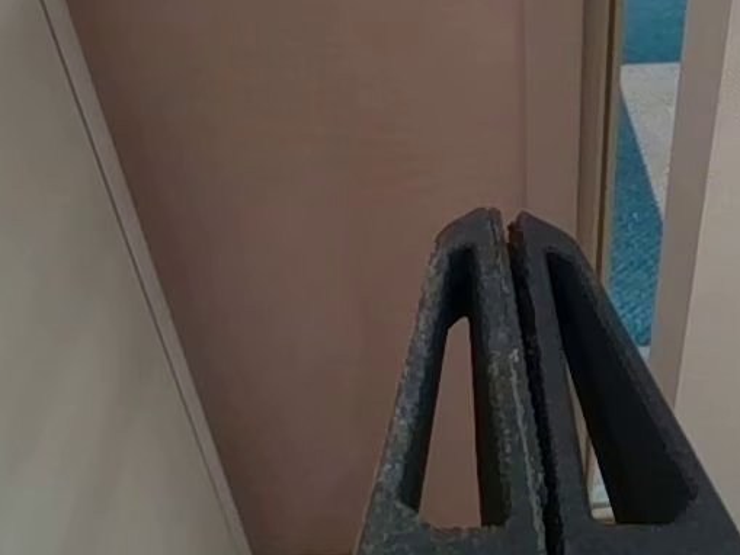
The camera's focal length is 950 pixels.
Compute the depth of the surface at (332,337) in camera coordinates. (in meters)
0.773 meters
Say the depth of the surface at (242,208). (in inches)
27.1 inches
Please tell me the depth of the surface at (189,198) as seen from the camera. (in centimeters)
68.2 centimeters
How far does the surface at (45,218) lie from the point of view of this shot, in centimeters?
52.9 centimeters
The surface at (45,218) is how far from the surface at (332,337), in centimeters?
29.5 centimeters
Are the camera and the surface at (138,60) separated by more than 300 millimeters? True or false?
True
